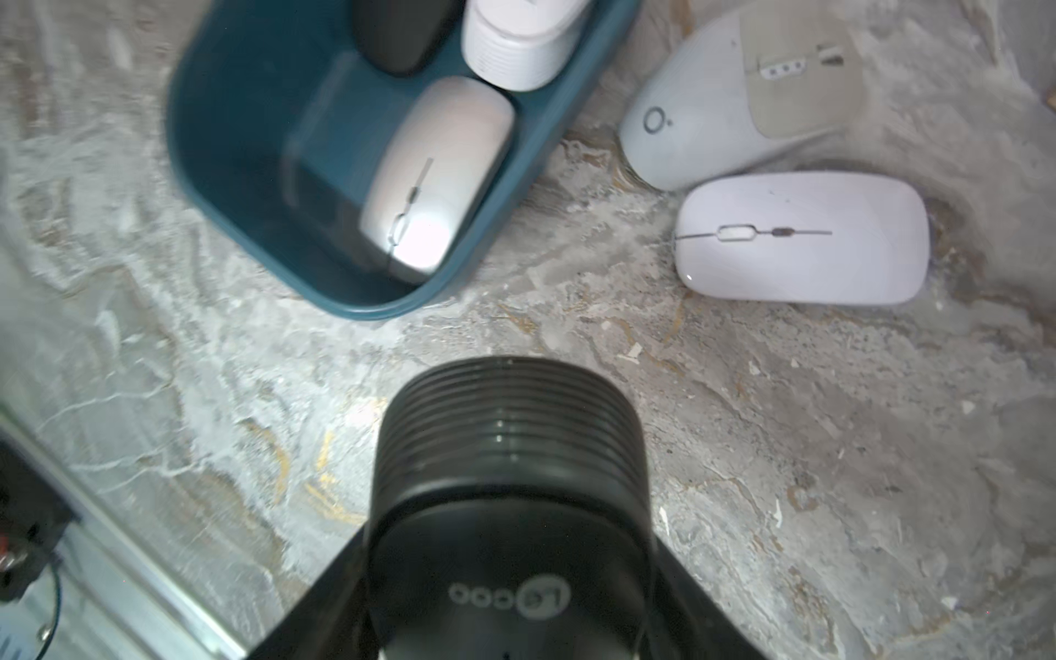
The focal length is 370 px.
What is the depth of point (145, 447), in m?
0.244
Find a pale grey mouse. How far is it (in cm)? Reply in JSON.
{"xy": [737, 98], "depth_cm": 16.6}
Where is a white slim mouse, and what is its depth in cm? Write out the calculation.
Position in the image: (800, 237)
Edges: (800, 301), (806, 171)
Apparent size = √((806 - 800)² + (301 - 171)²) = 130 px
Actual size ≈ 5.8 cm
Depth = focal length · actual size / apparent size = 370 · 5.8 / 130 = 16.5 cm
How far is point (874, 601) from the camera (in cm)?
18.1
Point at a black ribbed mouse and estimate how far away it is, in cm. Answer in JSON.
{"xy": [405, 31], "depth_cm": 21.1}
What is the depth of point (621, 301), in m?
0.205
